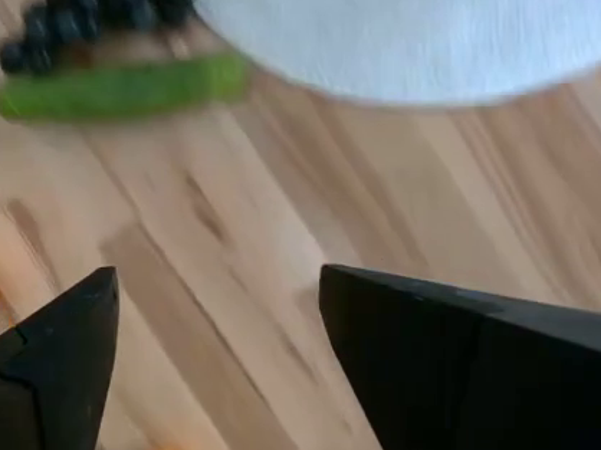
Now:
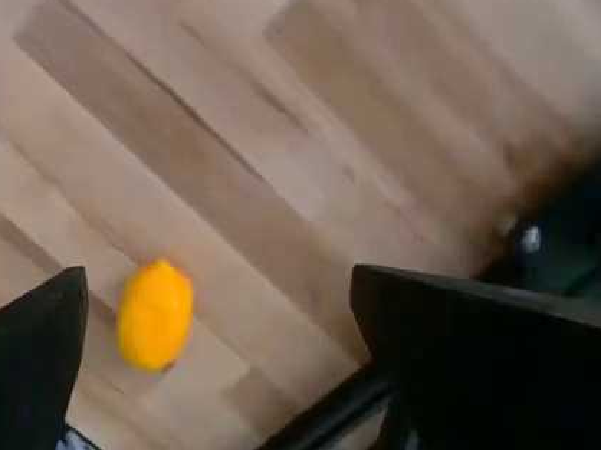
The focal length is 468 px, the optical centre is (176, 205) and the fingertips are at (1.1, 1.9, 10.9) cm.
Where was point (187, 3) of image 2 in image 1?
[239, 258]
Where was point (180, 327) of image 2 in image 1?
out of view
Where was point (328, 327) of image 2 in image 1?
out of view
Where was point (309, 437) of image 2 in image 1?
out of view
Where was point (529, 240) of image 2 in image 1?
out of view
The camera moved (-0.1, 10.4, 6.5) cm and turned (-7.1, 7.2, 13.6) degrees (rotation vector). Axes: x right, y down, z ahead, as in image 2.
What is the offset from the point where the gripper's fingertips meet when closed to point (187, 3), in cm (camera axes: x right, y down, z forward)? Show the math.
Same point in image 1: (239, 258)
Lens distortion: small
Without the rotation = (239, 258) rotated by (7.1, -7.2, -13.6) degrees = (184, 191)
Disparity in y = 191 - 3 = 188 px
Pixels from centre = 191 - 205 = -14 px
Depth = (focal length × move down - pixels from centre × move ahead) / disparity = (468 × 10.4 - (-14) × 6.5) / 188 = (4867.2 - (-91)) / 188 = 4958.2 / 188 = 26.4 cm
Right of the camera = (x - centre x) × depth / focal length = (187 - 176) × 26.4 / 468 = 0.6 cm
Down from the camera = (y - centre y) × depth / focal length = (3 - 205) × 26.4 / 468 = -11.4 cm
Offset = (right, down, depth) - fingertips = (0.6, -11.4, 26.4) - (1.1, 1.9, 10.9) = (-0.5, -13.3, 15.5) cm
Is that point where the fingertips would close? no
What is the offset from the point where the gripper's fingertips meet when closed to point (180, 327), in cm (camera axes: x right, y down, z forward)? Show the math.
Same point in image 1: out of view, so can't triangulate
Depth ≈ 27.5 cm
Right of the camera = (x - centre x) × depth / focal length = (180 - 176) × 27.5 / 468 = 0.2 cm
Down from the camera = (y - centre y) × depth / focal length = (327 - 205) × 27.5 / 468 = 7.2 cm
Offset = (right, down, depth) - fingertips = (0.2, 7.2, 27.5) - (1.1, 1.9, 10.9) = (-0.9, 5.3, 16.6) cm
Is that point where the fingertips would close? no
